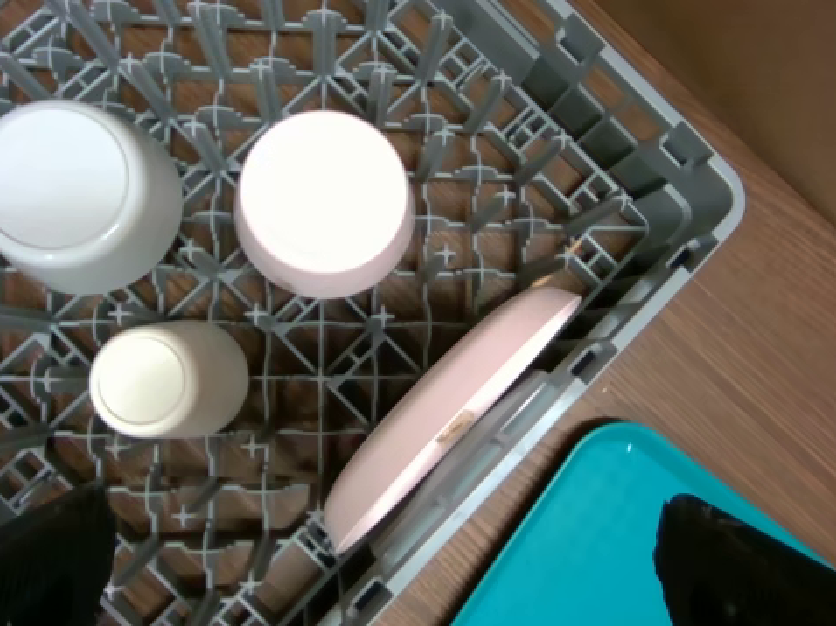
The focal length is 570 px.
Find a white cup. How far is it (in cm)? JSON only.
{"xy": [74, 180], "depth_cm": 31.4}
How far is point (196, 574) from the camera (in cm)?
38.7
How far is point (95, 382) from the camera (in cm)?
28.9
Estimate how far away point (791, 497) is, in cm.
44.8
